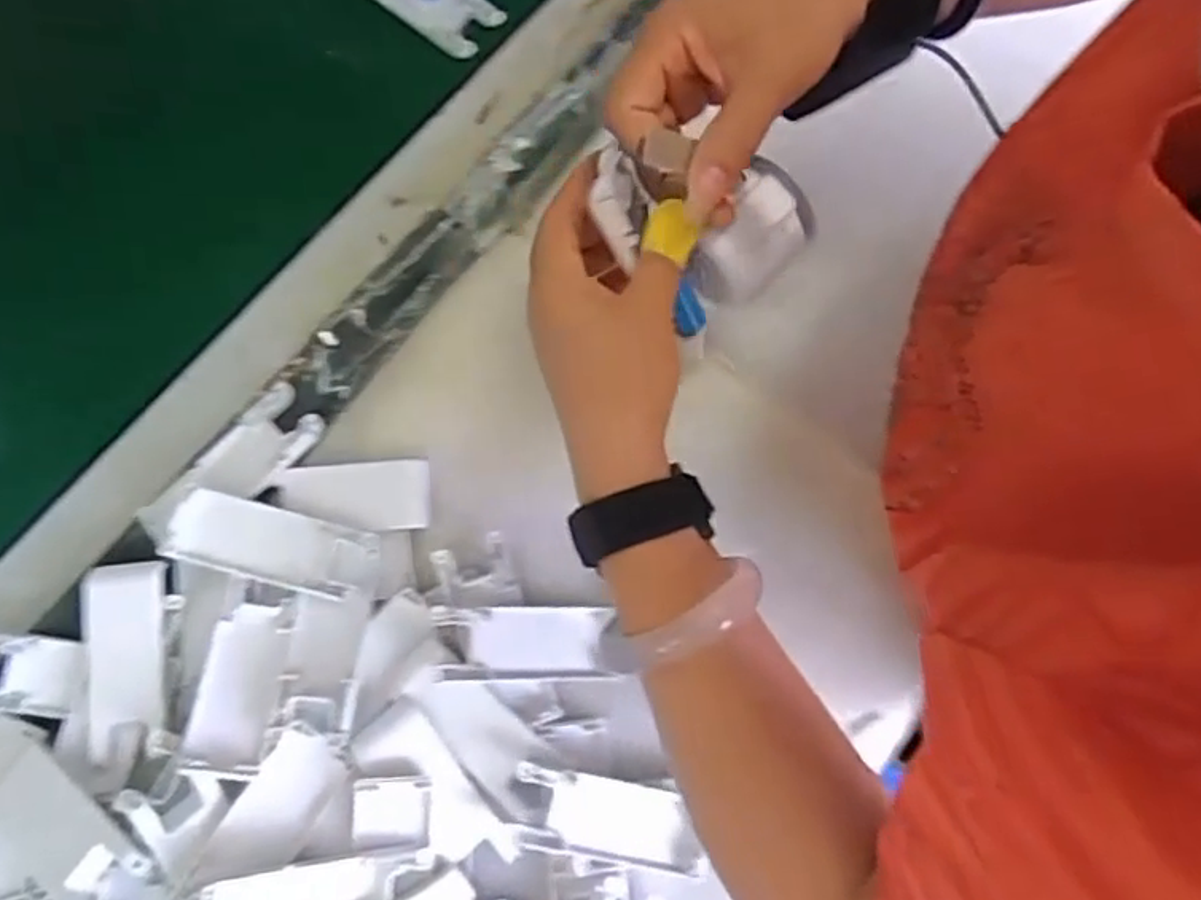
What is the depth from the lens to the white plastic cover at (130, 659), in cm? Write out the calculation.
Edges: (119, 565), (122, 785)
Actual span across the view ~ 11.6 cm
Apparent span = sqrt((122 - 119)**2 + (785 - 565)**2) = 220 px
Focal length ~ 890 px
Depth = focal length * actual span / apparent span = 890 * 11.6 / 220 = 46.9 cm
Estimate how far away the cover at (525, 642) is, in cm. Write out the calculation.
Edges: (434, 619), (611, 619)
Actual span across the view ~ 9.5 cm
Apparent span = 611 - 434 = 177 px
Depth = focal length * actual span / apparent span = 890 * 9.5 / 177 = 47.8 cm
